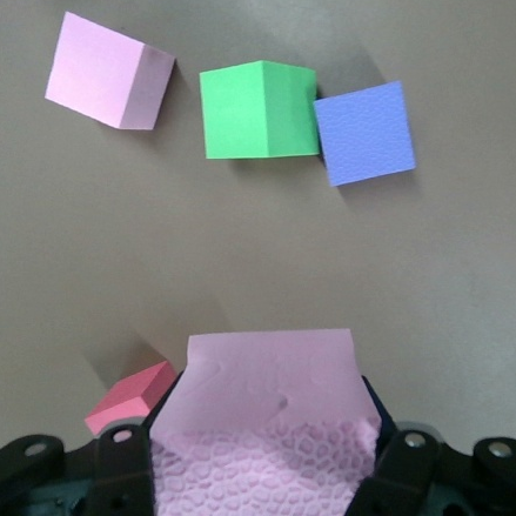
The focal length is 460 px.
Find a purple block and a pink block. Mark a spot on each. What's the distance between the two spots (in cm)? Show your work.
Purple block: at (364, 134), depth ≈ 31.3 cm
Pink block: at (108, 75), depth ≈ 32.2 cm
Difference in the image plane ≈ 18.6 cm
Depth difference = 32.2 − 31.3 = 0.9 cm
Distance = √(difference in the image plane² + depth difference²) = √(18.6² + 0.9²) = 18.6 cm
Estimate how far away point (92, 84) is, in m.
0.324
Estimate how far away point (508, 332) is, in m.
0.393
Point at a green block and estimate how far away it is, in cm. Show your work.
Location: (258, 104)
Edges: (257, 61), (261, 156)
Size in the image = √((261 − 257)² + (156 − 61)²) = 95 px
Actual size ≈ 6.0 cm
Distance from the camera = focal length × actual size ÷ size in the image = 460 × 6.0 ÷ 95 = 29.1 cm
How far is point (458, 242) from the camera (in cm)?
38.1
